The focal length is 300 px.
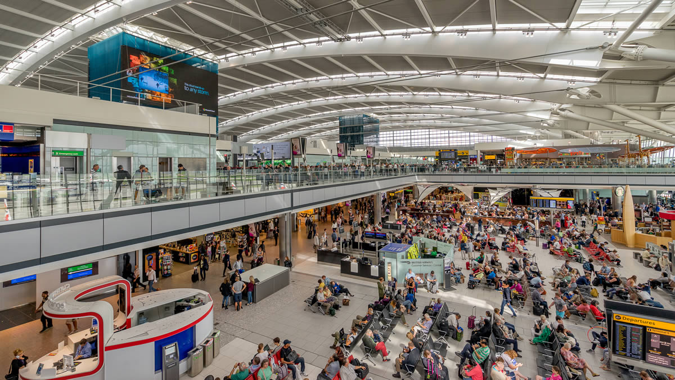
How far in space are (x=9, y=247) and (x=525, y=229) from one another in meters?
26.7

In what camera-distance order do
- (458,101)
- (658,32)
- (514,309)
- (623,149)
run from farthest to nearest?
(623,149), (458,101), (658,32), (514,309)

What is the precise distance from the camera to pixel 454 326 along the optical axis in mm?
8844

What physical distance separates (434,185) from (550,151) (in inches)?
719

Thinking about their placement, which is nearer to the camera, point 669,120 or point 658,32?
point 658,32

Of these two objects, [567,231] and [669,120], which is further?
[669,120]

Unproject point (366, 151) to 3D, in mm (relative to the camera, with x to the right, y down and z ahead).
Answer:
(3352, -4426, 35094)

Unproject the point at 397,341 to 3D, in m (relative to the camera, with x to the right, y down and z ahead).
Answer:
(1.78, 4.46, 8.93)

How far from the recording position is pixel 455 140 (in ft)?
198

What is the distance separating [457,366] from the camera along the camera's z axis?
7656 mm

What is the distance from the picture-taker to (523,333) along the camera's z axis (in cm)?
926

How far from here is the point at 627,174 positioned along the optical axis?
82.8 ft

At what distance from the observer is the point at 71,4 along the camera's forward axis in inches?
579

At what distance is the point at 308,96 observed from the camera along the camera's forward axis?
116 ft

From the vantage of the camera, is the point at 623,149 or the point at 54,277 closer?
the point at 54,277

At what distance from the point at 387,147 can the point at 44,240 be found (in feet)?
192

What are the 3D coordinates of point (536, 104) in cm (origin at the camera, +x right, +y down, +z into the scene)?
(1885, -803, 2867)

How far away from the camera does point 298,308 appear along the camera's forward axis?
36.6 ft

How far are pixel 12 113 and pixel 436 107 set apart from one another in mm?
38829

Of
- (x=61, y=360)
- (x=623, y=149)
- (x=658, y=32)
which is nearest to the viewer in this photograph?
(x=61, y=360)

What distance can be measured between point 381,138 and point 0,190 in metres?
63.7

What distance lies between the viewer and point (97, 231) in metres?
8.16

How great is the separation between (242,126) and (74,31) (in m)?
35.2
